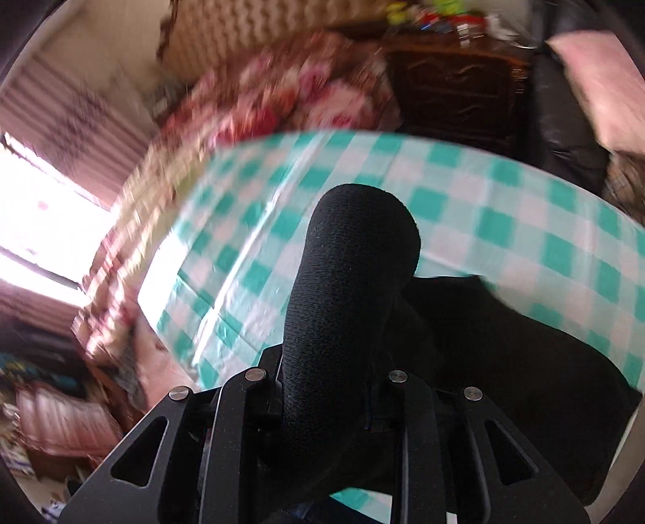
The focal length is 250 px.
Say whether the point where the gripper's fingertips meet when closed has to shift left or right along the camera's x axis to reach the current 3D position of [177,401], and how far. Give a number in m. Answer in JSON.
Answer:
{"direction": "left", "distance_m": 0.049}

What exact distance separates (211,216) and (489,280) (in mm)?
599

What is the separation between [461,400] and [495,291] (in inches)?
10.46

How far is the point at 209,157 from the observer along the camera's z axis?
731 mm

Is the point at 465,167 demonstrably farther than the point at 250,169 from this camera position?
No

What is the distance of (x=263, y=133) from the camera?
734 millimetres

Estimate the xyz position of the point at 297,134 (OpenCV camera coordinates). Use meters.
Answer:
(-0.069, -0.341, 0.570)

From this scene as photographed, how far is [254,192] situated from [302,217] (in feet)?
0.586

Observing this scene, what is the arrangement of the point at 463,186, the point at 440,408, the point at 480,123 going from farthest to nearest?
the point at 480,123
the point at 463,186
the point at 440,408

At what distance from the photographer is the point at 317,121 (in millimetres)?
722

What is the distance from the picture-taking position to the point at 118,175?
1.635 m

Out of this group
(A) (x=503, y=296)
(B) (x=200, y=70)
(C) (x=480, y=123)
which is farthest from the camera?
(B) (x=200, y=70)

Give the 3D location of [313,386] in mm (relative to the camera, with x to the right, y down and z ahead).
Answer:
(-3, 37, 72)

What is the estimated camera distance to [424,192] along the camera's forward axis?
0.355 meters

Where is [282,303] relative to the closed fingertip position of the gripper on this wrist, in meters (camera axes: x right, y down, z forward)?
(-0.067, 0.020, 0.264)

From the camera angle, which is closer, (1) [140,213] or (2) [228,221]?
(2) [228,221]

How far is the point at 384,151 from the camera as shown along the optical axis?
1.368 feet

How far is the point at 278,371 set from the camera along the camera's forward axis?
88 mm

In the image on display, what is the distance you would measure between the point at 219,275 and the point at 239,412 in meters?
0.468

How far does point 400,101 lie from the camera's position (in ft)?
2.728

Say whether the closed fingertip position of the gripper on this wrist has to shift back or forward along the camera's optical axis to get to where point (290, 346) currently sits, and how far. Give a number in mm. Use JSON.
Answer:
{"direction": "back", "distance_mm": 47}

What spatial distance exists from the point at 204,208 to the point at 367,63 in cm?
86.7

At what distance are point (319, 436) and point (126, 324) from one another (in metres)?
1.047

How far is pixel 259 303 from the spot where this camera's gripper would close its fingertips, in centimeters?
30.5

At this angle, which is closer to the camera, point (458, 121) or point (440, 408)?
point (440, 408)

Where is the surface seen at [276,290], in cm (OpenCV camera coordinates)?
(-7.9, 3.7, 40.8)

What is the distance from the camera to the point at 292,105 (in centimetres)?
75.0
